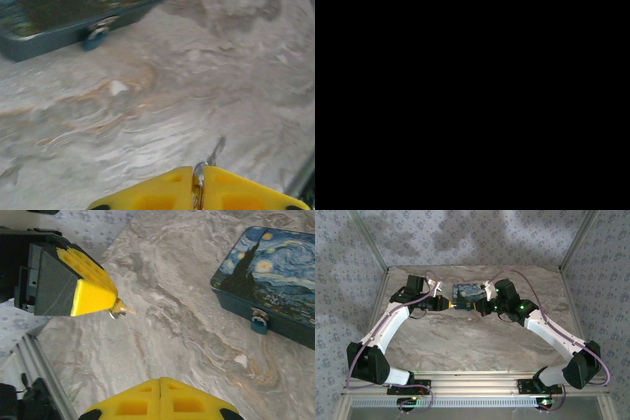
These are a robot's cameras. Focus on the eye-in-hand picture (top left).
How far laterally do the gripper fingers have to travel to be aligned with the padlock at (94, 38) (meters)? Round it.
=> Should be 0.11 meters left.
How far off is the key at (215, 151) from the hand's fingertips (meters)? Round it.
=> Around 0.29 meters, I'd say.
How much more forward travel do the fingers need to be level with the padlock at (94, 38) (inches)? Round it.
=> Roughly 8 inches ahead of the tips.
